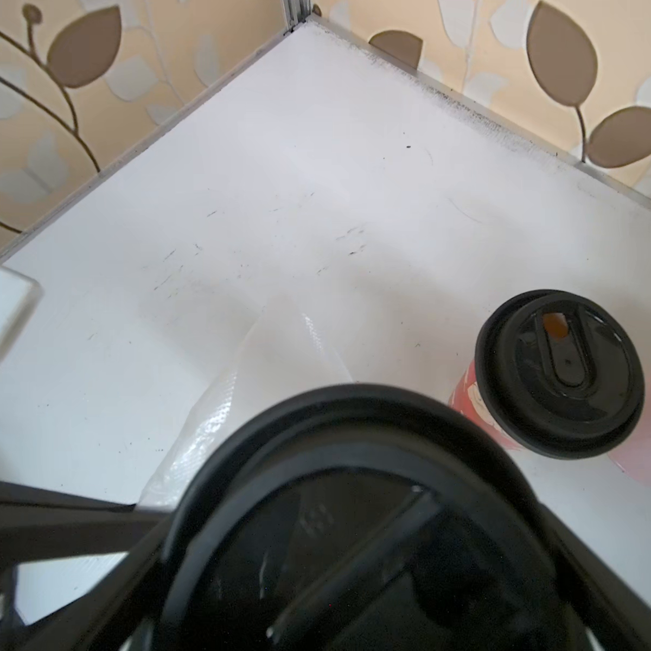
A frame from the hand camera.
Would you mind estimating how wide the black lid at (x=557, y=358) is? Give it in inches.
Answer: 3.3
